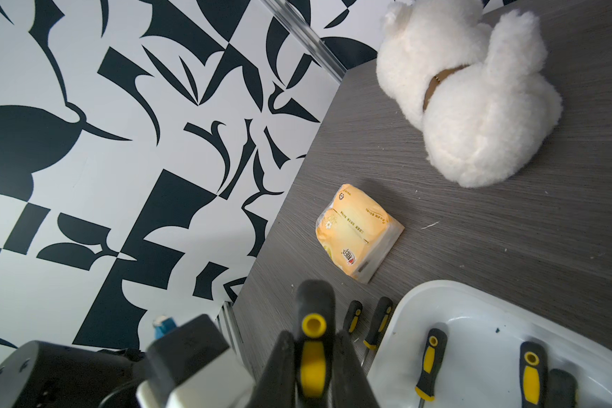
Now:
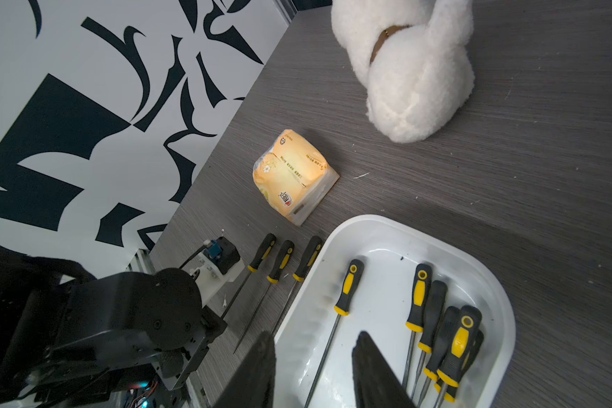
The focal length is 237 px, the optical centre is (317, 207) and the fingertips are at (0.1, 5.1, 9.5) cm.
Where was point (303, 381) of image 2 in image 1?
out of view
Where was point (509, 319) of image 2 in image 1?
out of view
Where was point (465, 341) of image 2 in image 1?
out of view
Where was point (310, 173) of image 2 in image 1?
[371, 227]
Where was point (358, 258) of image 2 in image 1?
[438, 327]
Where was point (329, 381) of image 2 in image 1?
out of view
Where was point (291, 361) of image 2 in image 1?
out of view
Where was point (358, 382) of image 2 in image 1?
out of view
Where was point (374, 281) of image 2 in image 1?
[462, 358]
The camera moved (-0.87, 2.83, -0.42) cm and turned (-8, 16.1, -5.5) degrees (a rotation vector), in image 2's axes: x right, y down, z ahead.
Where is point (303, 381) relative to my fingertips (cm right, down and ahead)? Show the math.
Match in image 1: out of view, so can't triangulate
Depth ≈ 27.1 cm
Right of the camera ≈ -1.7 cm
Down from the camera ≈ 18.6 cm
From the fingertips = (right, down, depth) - fingertips = (-1.7, 18.6, 27.1) - (0.1, 5.1, 9.5) = (-1.8, 13.5, 17.6) cm
Would closing now pinch that exact spot? no
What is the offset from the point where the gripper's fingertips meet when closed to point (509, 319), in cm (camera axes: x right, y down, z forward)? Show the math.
Match in image 1: out of view, so can't triangulate
Depth ≈ 15.5 cm
Right of the camera ≈ 12.6 cm
Down from the camera ≈ 6.9 cm
From the fingertips = (right, down, depth) - fingertips = (12.6, 6.9, 15.5) - (0.1, 5.1, 9.5) = (12.5, 1.8, 6.0) cm
Would closing now pinch that exact spot? no
